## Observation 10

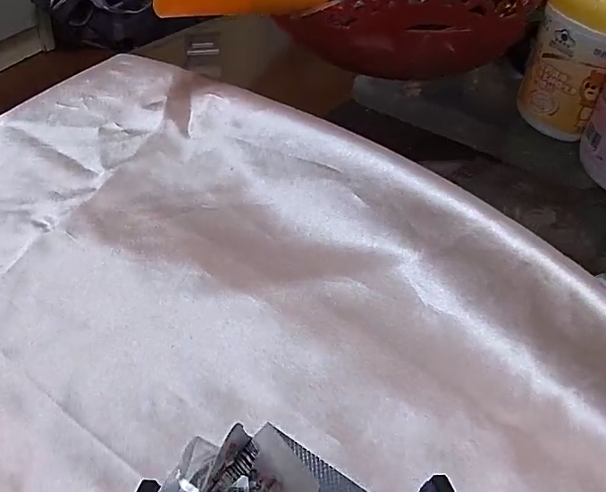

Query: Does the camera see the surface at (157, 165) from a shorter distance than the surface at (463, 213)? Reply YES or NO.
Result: NO.
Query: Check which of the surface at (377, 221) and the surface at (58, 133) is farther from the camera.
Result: surface at (58, 133)
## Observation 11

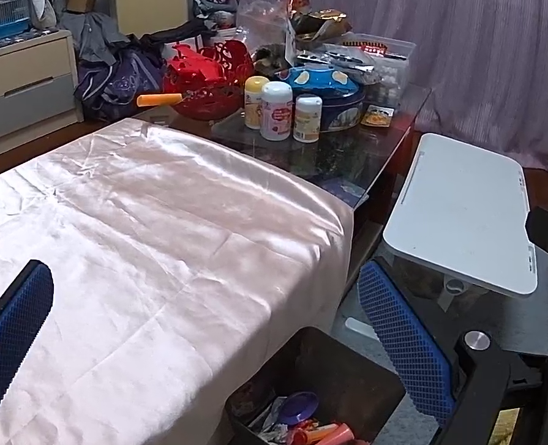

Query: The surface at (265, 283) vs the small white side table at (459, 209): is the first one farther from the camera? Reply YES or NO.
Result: NO.
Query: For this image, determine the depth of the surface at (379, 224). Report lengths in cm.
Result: 108.2
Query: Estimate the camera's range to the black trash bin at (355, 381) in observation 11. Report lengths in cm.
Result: 55.3
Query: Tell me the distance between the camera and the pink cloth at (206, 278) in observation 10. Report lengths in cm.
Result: 21.0
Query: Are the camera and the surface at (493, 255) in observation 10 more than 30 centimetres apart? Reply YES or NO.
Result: NO.
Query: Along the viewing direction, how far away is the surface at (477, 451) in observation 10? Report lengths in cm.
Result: 16.6
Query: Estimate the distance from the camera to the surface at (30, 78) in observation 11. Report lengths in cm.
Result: 131.2
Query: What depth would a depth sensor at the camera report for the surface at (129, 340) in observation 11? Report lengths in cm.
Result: 34.8
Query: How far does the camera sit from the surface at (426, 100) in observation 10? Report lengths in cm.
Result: 37.6
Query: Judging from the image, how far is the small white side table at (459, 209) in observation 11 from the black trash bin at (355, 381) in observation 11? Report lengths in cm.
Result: 44.9
